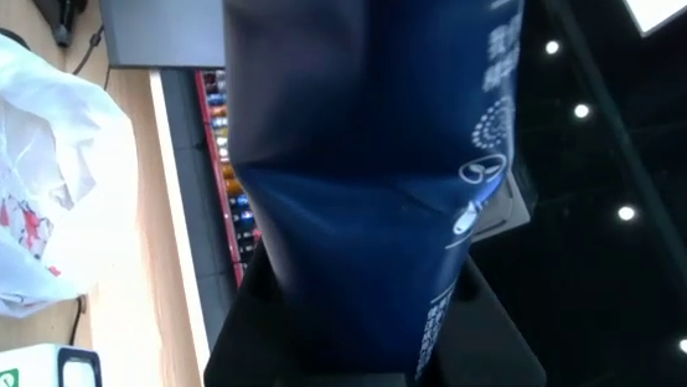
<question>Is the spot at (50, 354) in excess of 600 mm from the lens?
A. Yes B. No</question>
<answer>B</answer>
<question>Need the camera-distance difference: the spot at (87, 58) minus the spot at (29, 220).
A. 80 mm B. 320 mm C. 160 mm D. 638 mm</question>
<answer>B</answer>
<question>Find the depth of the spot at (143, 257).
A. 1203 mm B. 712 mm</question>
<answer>B</answer>
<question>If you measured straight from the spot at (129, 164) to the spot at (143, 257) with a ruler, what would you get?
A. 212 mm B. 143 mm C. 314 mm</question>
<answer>A</answer>
